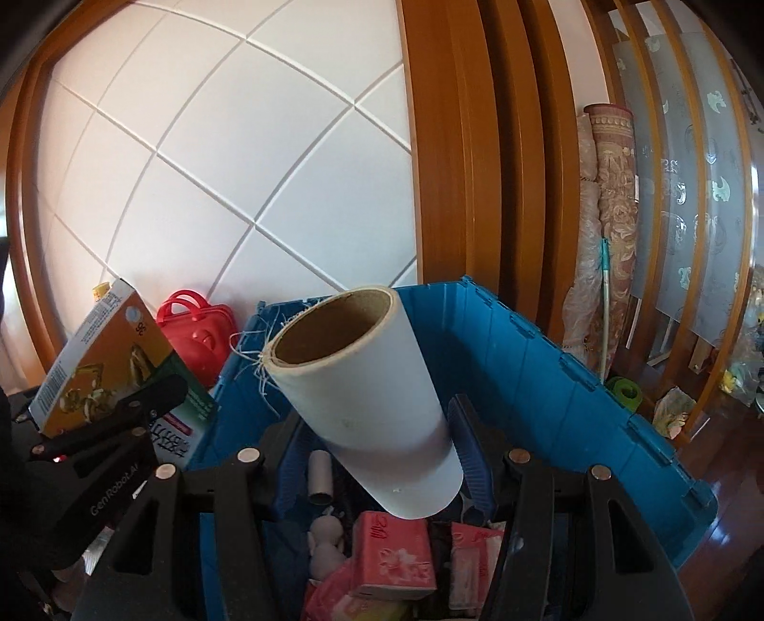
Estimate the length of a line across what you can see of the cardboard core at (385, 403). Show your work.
Real size ~ 4.2 cm
Opposite edges: (314, 431), (433, 385)
Size in pixels = sqrt((433 - 314)**2 + (431 - 385)**2) = 128 px
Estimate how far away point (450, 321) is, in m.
0.578
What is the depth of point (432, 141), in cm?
58.9
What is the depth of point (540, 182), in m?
0.619
